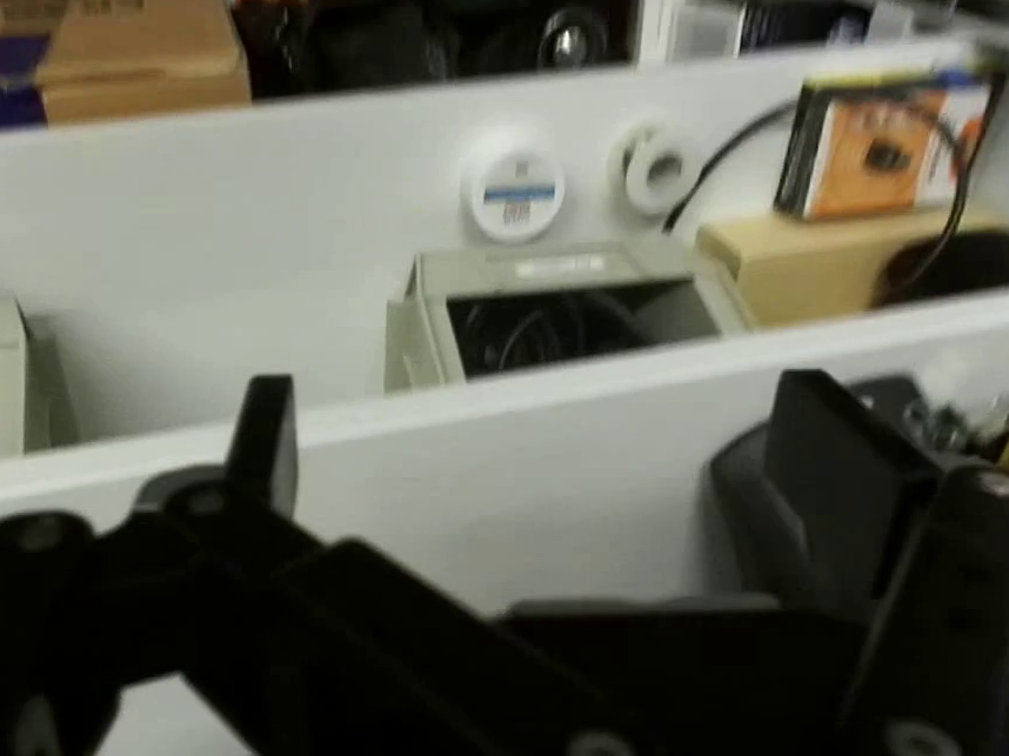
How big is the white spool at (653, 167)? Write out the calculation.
Physical size ≈ 5.4 cm
Edge pixels: (625, 198), (679, 140)
Size in pixels = √((679 - 625)² + (198 - 140)²) = 79 px
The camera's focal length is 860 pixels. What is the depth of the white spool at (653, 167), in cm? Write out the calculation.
Distance = focal length · physical size / size in pixels = 860 · 5.4 / 79 = 58.8 cm
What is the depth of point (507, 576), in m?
0.373
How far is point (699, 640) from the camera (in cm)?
9.0
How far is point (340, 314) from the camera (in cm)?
63.7
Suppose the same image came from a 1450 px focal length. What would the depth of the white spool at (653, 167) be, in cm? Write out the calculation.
Distance = focal length · physical size / size in pixels = 1450 · 5.4 / 79 = 99.1 cm
